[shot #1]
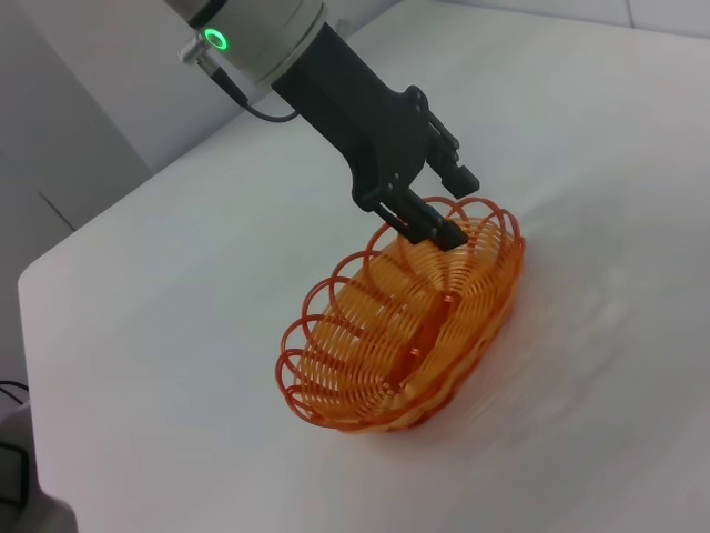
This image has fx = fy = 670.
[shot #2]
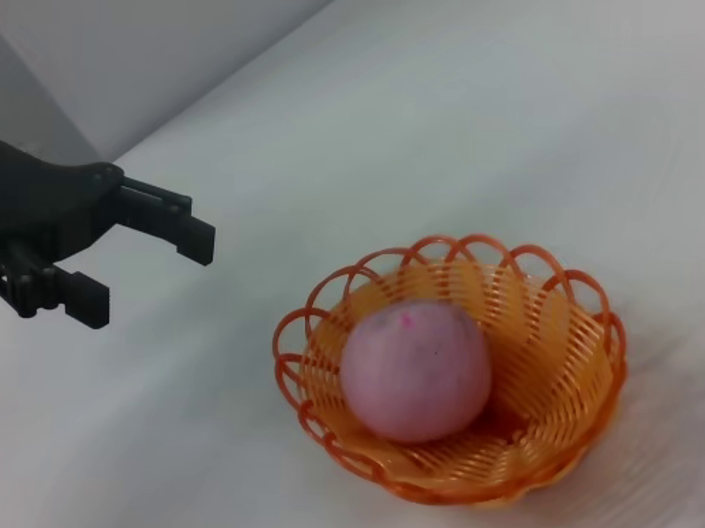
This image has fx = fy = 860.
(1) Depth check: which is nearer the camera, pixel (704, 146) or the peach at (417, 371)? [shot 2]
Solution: The peach at (417, 371).
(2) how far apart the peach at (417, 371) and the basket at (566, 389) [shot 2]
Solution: Approx. 6.0cm.
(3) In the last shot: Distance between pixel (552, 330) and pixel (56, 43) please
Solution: Approx. 54.5cm.
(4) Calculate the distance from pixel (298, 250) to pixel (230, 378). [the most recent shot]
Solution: Approx. 10.4cm.
